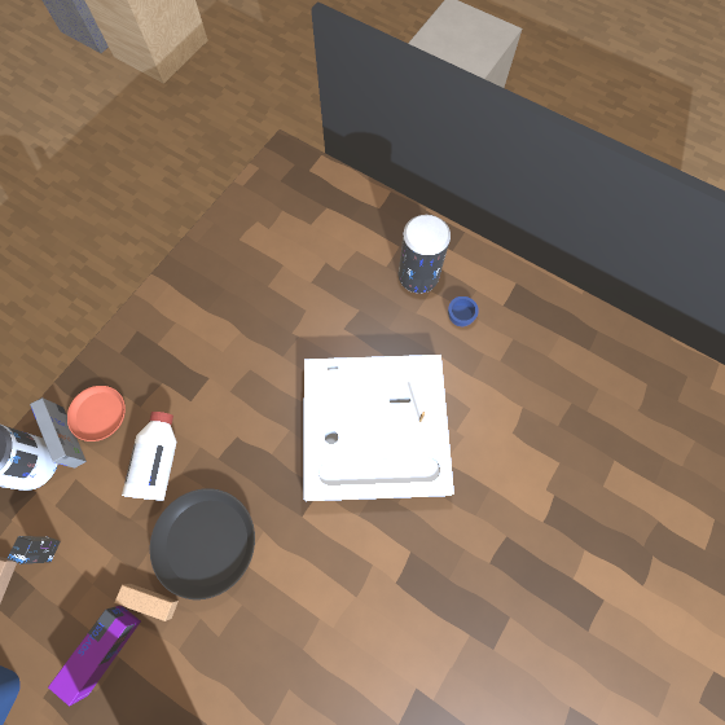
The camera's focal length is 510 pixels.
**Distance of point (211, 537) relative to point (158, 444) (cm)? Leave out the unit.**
14

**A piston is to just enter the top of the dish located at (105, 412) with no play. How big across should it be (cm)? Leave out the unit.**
8

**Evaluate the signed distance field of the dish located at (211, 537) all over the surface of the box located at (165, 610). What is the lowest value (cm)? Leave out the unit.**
1

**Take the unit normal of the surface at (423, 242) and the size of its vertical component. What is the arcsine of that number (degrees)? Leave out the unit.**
89

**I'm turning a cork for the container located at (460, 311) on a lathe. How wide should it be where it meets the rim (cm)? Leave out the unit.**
4

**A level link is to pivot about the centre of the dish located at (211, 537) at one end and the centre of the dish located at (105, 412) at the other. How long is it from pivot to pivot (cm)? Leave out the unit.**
25

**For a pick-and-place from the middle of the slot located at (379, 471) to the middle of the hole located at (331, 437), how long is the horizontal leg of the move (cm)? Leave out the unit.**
8

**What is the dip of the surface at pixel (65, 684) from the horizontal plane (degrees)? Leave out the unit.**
0

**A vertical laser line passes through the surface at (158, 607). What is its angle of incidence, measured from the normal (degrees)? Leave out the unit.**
1

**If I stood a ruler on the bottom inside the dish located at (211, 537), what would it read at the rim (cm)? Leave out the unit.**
2

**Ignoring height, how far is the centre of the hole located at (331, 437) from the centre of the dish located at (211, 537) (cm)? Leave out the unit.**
21

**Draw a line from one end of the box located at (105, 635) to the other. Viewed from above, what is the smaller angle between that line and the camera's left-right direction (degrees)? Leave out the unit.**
57

